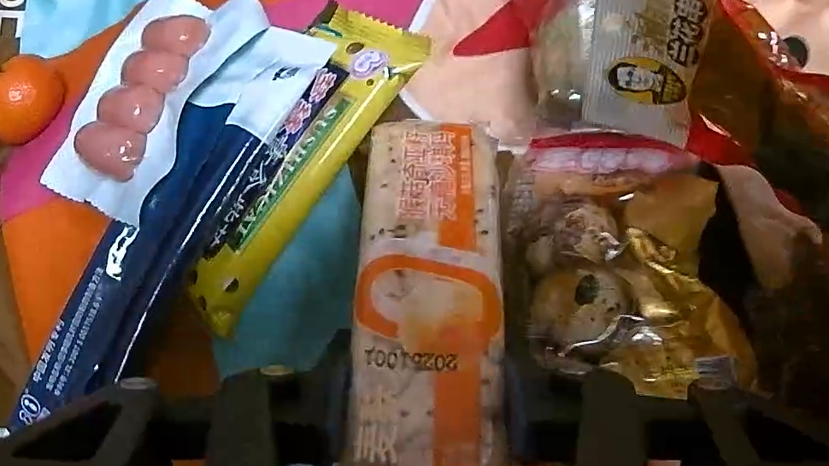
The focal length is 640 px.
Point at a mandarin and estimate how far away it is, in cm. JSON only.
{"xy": [20, 98], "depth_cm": 20.4}
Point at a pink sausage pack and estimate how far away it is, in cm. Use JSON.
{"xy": [143, 106], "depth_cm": 19.5}
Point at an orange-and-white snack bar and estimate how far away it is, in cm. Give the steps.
Pixel: (427, 284)
Opposite edges: (353, 319), (503, 319)
Apparent span = 503 - 353 = 150 px
Real span ≈ 3.2 cm
Depth = focal length × real span / apparent span = 640 × 3.2 / 150 = 13.7 cm
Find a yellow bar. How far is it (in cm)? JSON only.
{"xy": [301, 173], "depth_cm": 19.0}
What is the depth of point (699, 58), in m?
0.165
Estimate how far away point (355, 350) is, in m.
0.131
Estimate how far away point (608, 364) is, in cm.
16.5
